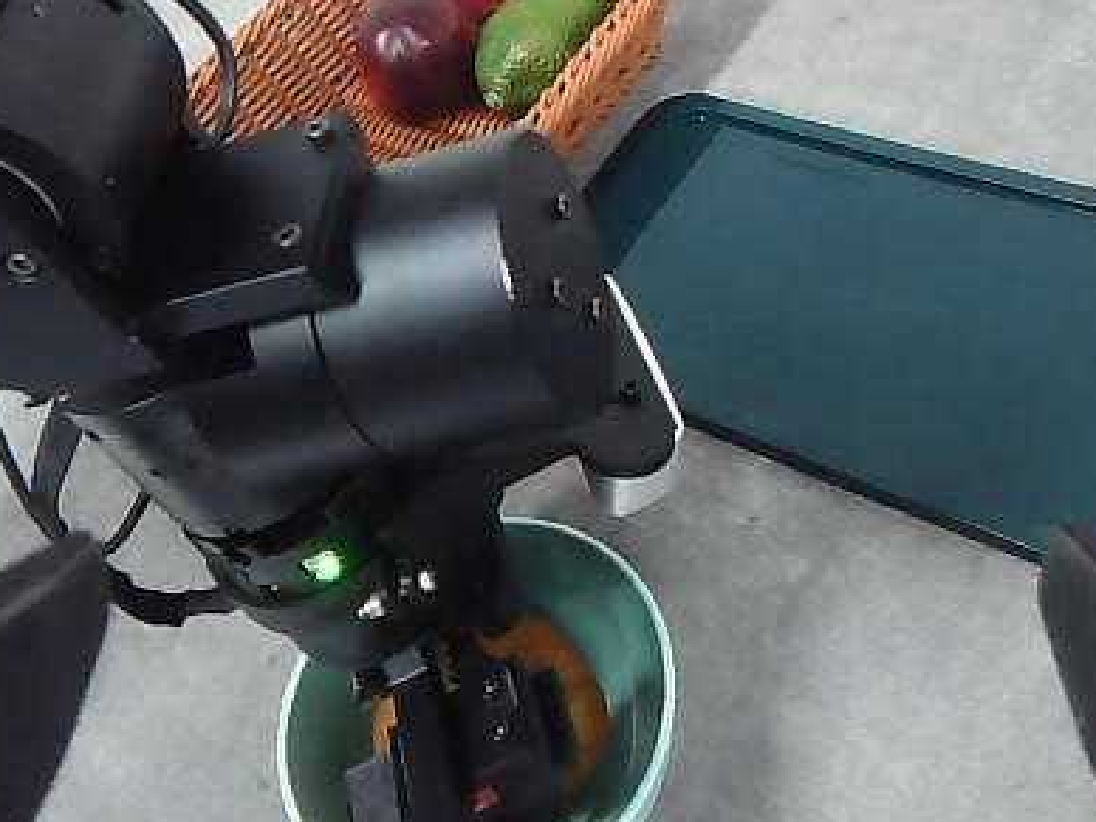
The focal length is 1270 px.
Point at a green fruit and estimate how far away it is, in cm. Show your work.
Location: (546, 18)
Opposite edges: (501, 8), (565, 64)
Size in the image = sqrt((565 - 501)**2 + (64 - 8)**2) = 85 px
True size ~ 4.1 cm
Distance = focal length * true size / size in the image = 1270 * 4.1 / 85 = 61.3 cm
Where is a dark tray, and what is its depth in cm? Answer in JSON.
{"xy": [987, 348], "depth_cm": 47.7}
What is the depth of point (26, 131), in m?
0.220
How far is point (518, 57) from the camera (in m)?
0.580
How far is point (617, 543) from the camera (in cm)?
46.2
